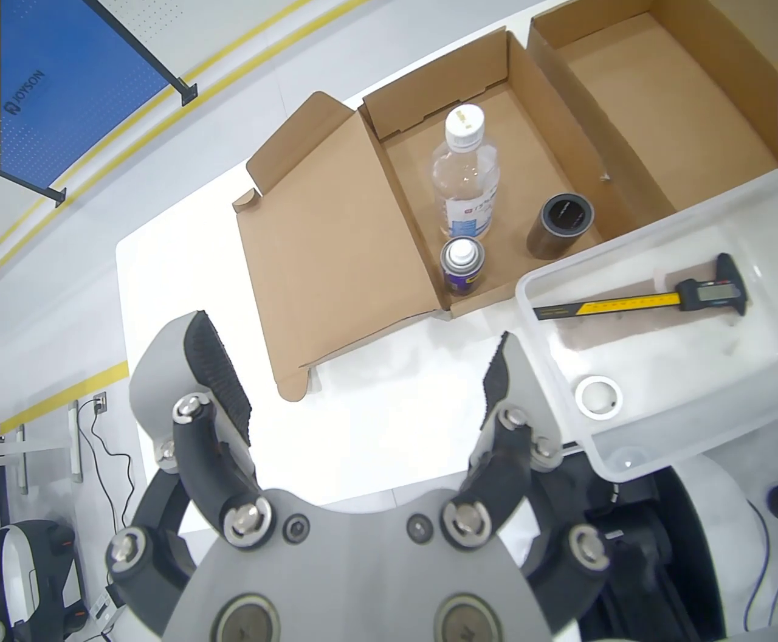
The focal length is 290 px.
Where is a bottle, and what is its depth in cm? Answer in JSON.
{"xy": [465, 170], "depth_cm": 25.6}
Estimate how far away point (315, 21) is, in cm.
164.7
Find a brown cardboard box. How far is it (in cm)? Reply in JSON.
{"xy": [344, 239], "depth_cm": 39.7}
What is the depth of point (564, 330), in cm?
34.3
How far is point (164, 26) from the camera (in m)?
1.492
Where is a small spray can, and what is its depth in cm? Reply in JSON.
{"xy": [463, 255], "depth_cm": 28.2}
